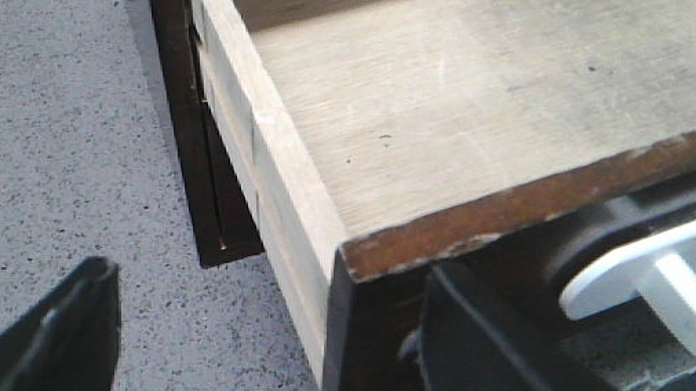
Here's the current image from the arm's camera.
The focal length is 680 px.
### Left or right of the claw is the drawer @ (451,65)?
right

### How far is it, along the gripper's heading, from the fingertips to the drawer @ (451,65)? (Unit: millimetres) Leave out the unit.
161

